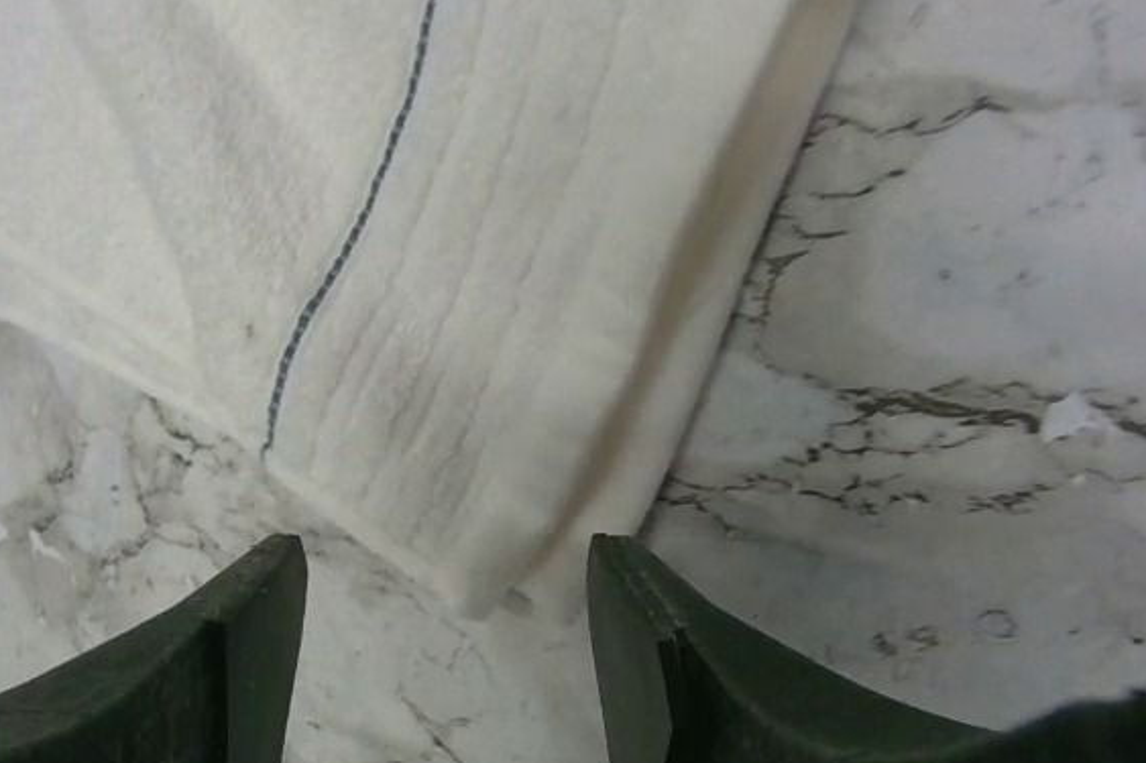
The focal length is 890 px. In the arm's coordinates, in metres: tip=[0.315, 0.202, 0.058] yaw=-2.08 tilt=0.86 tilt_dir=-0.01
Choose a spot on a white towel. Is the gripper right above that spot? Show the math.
White towel: at (359, 182)
Going straight down, the gripper lands at: (541, 507)
Offset right in the picture ≈ -0.048 m
Offset up in the picture ≈ 0.069 m
Picture right, in the arm's axes = (cos(yaw), sin(yaw)) = (cos(-2.08), sin(-2.08)) = (-0.487, -0.873)
Picture up, in the arm's axes = (-sin(yaw), cos(yaw)) = (0.873, -0.487)
Move = offset right × picture right + offset up × picture up = -0.048 × (-0.487, -0.873) + 0.069 × (0.873, -0.487) = (0.084, 0.008) m
Goal = tip + move = (0.315, 0.202) + (0.084, 0.008) = (0.399, 0.210) m
Length of the move = √(0.084² + 0.008²) = 0.084 m
Lined up (within 0.02 m)? 0.084 ≥ 0.02, so no
